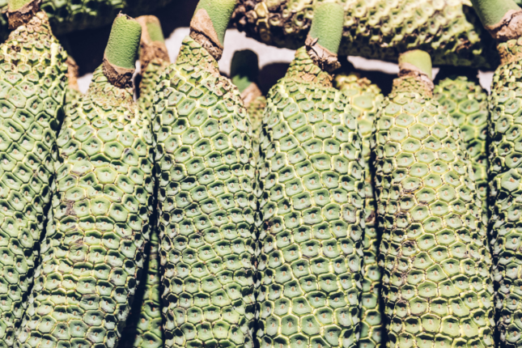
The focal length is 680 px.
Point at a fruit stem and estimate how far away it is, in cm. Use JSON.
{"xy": [122, 50], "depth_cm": 34.9}
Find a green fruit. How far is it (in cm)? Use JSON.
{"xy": [468, 120], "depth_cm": 37.0}
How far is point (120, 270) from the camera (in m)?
0.319
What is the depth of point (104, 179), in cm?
32.5
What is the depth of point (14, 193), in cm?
32.6
